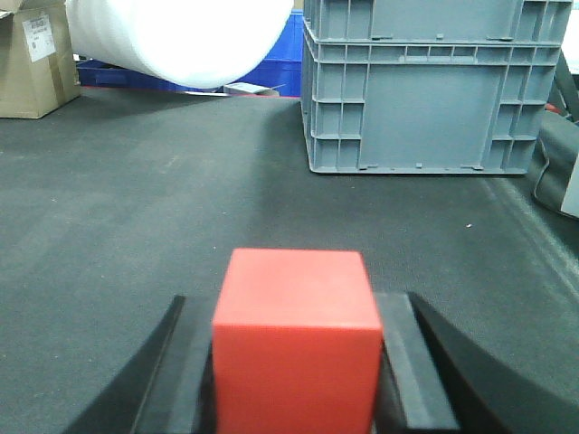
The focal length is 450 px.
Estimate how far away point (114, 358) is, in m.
0.424
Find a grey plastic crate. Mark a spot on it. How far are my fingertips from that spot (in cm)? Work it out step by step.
Where the fingertips would meet: at (289, 314), depth ≈ 12.0 cm
Grey plastic crate: at (425, 86), depth ≈ 76.1 cm
Forward = object depth − fingertip depth = 76.1 − 12.0 = 64.1 cm
Right of the fingertips ≈ 23.1 cm
Down from the fingertips ≈ -22.6 cm
Distance = √(forward² + right² + down²) = √(64.1² + 23.1² + (-22.6)²) = 71.8 cm
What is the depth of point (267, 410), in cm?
9.5
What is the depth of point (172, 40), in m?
1.141
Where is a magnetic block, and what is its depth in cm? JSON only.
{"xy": [296, 344], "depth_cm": 8.8}
